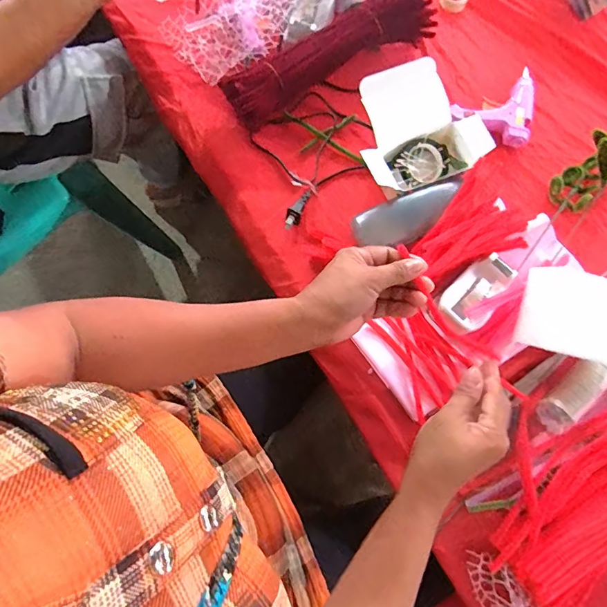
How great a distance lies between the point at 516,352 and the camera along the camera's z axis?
1.601ft

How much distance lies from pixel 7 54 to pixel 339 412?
83.5cm

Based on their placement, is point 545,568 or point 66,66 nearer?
point 545,568

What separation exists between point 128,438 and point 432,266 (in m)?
0.36

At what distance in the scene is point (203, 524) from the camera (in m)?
0.23

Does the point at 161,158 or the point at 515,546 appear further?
the point at 161,158

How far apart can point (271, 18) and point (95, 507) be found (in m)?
0.59

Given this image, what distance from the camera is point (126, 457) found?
21.5cm

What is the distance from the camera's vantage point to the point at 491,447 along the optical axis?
1.144 feet

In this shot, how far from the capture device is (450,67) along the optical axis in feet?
1.93

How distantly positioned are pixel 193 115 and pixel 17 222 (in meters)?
0.34

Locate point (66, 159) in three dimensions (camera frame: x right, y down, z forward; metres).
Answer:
(-0.364, -0.222, 0.653)

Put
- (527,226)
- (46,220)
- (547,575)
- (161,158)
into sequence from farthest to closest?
(161,158), (46,220), (527,226), (547,575)

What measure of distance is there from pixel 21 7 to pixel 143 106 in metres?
0.23

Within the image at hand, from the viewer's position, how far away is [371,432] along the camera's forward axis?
0.48 meters

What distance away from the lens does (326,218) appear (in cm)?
53.3

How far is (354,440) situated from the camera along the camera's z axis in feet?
3.09

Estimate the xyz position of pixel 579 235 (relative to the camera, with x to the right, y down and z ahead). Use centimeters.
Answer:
(34.7, -8.6, 53.3)

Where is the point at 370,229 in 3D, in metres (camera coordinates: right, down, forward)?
(0.080, -0.089, 0.507)

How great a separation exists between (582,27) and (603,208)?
28.3 centimetres

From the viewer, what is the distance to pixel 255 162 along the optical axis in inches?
21.77

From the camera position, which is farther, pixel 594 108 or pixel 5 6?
pixel 594 108

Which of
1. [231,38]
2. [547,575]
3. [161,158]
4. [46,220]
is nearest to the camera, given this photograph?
[547,575]
